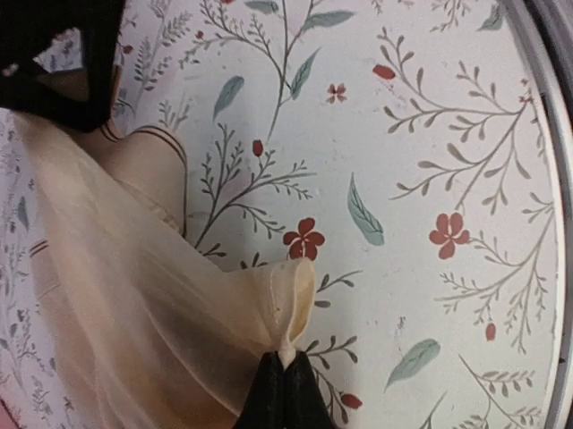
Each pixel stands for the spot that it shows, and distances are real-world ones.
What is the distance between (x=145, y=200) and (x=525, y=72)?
0.617 ft

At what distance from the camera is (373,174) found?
12.6 centimetres

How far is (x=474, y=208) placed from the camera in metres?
0.113

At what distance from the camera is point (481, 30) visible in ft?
0.382

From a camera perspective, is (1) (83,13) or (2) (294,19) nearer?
(1) (83,13)

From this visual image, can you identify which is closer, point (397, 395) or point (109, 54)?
point (109, 54)

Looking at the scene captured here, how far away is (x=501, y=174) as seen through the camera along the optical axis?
0.111 m

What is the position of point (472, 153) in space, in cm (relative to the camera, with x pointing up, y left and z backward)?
(2.5, -8.3, -11.5)

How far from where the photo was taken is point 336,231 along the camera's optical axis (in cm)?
12.8

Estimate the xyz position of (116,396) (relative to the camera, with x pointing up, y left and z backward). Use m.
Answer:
(-0.085, 0.076, -0.107)

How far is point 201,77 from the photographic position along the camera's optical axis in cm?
15.3

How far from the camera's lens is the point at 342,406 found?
0.119 meters

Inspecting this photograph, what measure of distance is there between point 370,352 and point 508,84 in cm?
14.3

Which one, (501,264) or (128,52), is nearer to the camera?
(501,264)

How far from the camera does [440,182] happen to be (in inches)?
4.65

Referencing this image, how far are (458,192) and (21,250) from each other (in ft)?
0.998

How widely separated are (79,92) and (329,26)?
12.3cm

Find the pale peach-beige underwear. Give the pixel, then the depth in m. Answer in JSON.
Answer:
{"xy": [134, 304], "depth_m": 0.105}
